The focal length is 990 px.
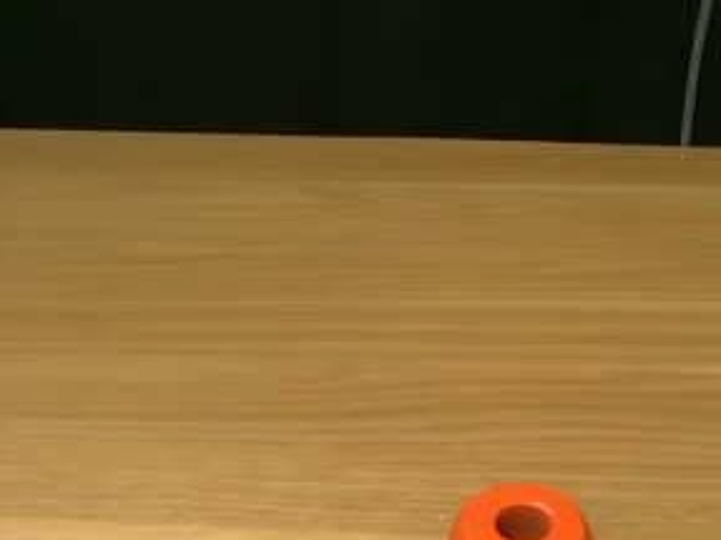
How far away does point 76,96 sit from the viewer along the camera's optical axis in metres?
0.737

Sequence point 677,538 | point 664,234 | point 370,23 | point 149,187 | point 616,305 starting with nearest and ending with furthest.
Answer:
point 677,538
point 616,305
point 664,234
point 149,187
point 370,23

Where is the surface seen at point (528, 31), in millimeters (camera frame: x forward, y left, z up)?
(671, -115, 160)

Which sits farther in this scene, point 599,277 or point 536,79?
point 536,79

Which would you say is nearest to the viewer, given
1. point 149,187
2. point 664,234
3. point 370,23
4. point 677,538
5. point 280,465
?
point 677,538

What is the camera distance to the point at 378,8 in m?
0.677

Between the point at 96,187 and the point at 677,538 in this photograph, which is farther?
the point at 96,187

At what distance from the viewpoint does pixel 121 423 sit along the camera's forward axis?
14.66 inches

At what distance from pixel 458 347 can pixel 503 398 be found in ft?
0.129

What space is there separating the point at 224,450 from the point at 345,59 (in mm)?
403

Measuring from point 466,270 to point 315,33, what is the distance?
0.937ft

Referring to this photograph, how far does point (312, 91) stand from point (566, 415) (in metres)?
0.405

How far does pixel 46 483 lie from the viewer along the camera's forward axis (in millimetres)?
343

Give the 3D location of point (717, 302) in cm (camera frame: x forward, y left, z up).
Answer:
(43.4, -16.2, -1.5)

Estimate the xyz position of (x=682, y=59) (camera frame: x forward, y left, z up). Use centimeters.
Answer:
(66.4, -21.9, 14.3)

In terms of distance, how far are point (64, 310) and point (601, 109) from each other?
0.405 meters

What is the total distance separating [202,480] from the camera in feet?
1.117

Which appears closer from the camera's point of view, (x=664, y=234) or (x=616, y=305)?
(x=616, y=305)

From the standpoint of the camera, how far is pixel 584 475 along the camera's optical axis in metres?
0.333

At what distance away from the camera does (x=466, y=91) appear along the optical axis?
2.278 feet

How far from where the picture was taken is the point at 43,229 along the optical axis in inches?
20.51

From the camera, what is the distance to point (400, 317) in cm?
43.2

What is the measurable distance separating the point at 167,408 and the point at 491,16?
400mm
